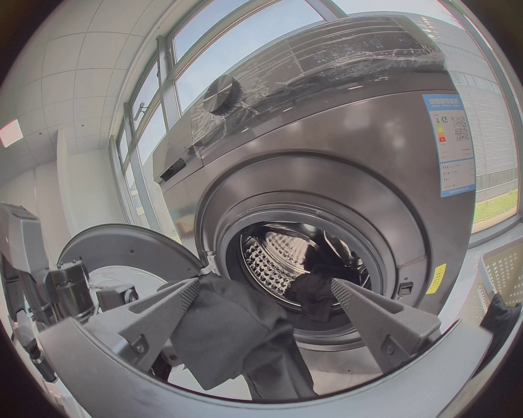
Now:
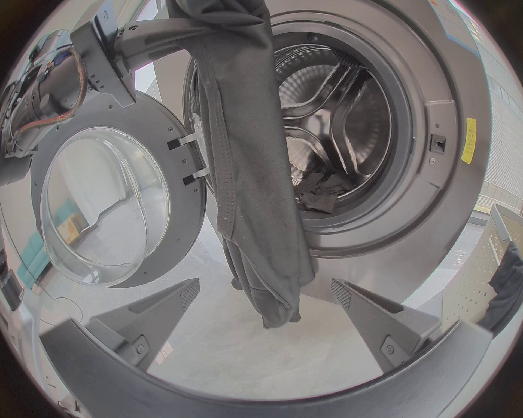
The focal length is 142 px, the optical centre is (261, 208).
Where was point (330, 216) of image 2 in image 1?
[325, 328]
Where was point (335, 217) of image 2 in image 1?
[330, 331]
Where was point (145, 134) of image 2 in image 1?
[167, 275]
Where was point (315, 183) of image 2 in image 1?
[314, 287]
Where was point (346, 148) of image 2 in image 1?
[338, 242]
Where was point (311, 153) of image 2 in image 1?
[309, 246]
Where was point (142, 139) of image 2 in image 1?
[165, 278]
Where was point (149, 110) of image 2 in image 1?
[167, 254]
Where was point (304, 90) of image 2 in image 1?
hidden
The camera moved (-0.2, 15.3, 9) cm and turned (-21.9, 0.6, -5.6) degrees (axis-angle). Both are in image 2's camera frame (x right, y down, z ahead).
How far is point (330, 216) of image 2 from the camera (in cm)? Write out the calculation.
Same point in image 1: (325, 328)
Lens distortion: too large to triangulate
Depth by eye ~ 22.7 cm
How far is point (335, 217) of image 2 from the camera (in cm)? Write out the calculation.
Same point in image 1: (330, 331)
Lens distortion: too large to triangulate
Depth by eye ~ 21.8 cm
